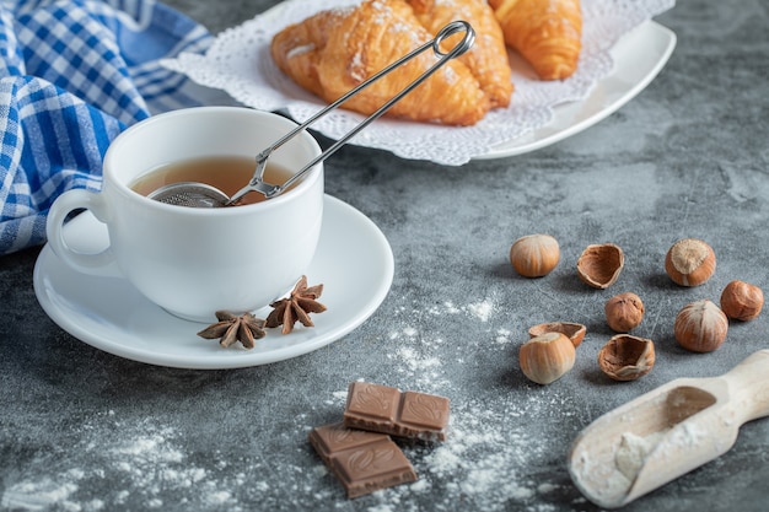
A string stretched from the milk chocolate square at column 361, row 458 to the chocolate piece at column 396, row 411 would measure 2.4 cm.
The distance from the camera to the white teacup comes out to 57.0 cm.
The camera depth at the milk chocolate square at column 361, row 458 is 55.4 cm.
The distance from the camera to the white saucer at column 176, row 338 comes out to 59.4 cm.
